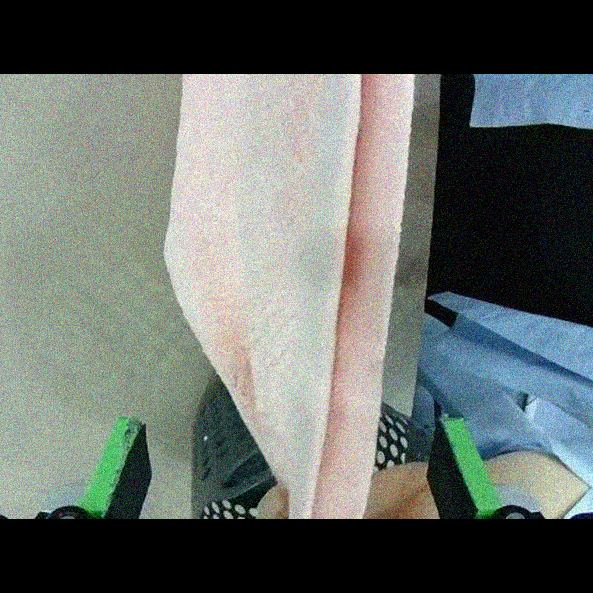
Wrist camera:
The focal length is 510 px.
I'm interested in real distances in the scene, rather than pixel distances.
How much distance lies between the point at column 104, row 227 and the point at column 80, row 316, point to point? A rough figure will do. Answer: Roughly 10 cm.
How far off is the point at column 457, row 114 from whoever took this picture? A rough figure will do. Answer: That's 55 cm.
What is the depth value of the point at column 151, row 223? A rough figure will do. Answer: Maybe 50 cm.
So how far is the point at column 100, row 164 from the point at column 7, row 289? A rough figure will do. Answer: approx 16 cm
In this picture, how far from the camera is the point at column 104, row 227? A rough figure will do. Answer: About 48 cm.
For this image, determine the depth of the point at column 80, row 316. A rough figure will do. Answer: Looks like 50 cm.
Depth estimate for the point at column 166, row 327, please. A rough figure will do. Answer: Estimated at 53 cm.
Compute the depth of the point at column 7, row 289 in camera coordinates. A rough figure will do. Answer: Close to 47 cm.
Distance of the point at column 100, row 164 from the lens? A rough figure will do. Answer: I'd say 47 cm.
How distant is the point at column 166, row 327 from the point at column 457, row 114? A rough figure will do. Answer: Best guess: 41 cm.
